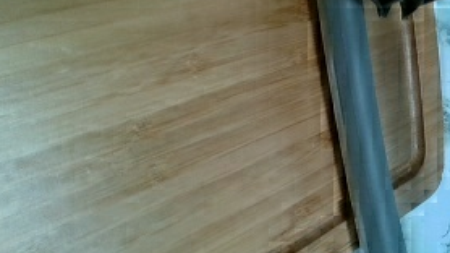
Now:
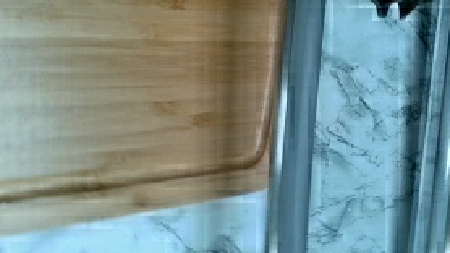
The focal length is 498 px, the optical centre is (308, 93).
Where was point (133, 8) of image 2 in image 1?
[275, 32]
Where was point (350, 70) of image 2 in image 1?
out of view
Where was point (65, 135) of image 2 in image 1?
[246, 205]
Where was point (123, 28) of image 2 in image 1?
[271, 58]
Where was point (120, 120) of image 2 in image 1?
[293, 167]
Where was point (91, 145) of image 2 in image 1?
[273, 206]
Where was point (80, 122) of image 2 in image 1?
[256, 184]
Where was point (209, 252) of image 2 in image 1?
out of view
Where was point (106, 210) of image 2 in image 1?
out of view
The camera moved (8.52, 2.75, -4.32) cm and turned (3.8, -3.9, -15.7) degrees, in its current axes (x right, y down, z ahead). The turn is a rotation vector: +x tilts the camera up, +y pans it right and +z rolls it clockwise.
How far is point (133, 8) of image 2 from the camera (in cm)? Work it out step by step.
In image 1: (275, 32)
Lens distortion: small
Without the rotation = (275, 32) rotated by (-3.8, 3.9, 15.7) degrees = (322, 63)
Shift in x = 322 − 133 = 189 px
Pixels from centre = 322 − 308 = 14 px
Depth = (focal length × move right − pixels from centre × move ahead) / shift = (498 × 8.52 − 14 × (-4.32)) / 189 = (4242.96 − (-60.48)) / 189 = 4303.44 / 189 = 22.8 cm
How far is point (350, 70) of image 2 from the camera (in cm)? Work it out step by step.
In image 1: out of view, so can't triangulate
Estimated depth ≈ 32.8 cm
